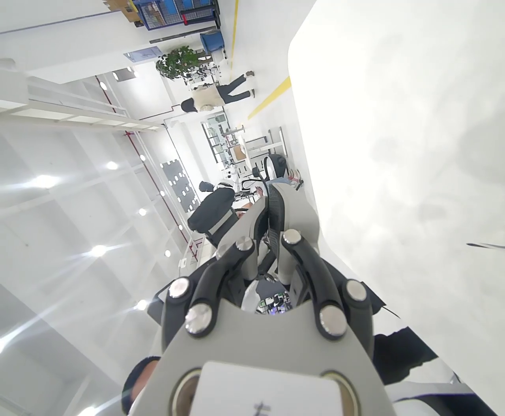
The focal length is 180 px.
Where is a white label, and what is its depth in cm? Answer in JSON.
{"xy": [229, 389], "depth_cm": 4.3}
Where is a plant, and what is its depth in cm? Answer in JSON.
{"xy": [178, 64], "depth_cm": 439.1}
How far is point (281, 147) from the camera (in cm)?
293.0
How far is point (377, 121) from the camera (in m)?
0.25
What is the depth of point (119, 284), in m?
3.94
